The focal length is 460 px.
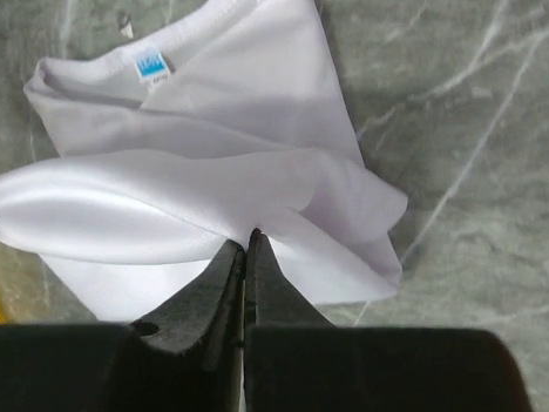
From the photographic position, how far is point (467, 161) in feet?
0.78

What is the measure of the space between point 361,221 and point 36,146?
27.1cm

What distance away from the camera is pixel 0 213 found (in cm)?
27.2

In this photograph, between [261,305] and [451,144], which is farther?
[451,144]

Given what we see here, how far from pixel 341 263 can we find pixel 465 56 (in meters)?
0.11

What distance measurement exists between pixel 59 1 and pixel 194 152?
0.13 meters

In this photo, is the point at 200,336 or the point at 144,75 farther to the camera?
the point at 144,75

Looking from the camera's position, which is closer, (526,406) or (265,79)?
(526,406)

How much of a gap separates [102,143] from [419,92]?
0.21 meters

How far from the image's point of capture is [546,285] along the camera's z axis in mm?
261

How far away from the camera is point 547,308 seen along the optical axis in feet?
0.88

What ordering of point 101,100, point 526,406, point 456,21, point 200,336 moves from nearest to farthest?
1. point 526,406
2. point 200,336
3. point 456,21
4. point 101,100

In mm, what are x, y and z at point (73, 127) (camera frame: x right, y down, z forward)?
(-140, -55, 315)

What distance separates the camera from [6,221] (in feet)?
0.89

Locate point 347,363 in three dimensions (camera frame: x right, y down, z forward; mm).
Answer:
(5, 11, 33)

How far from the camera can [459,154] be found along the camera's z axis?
239mm

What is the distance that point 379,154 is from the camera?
256mm

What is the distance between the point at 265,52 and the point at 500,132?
12.5 centimetres

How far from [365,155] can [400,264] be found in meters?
0.08

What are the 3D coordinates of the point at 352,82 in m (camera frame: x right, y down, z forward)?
(0.041, -0.064, 0.239)

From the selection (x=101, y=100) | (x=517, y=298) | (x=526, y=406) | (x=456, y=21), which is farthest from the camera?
(x=101, y=100)

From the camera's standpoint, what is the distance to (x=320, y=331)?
34 millimetres

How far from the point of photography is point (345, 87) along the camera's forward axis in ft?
0.80
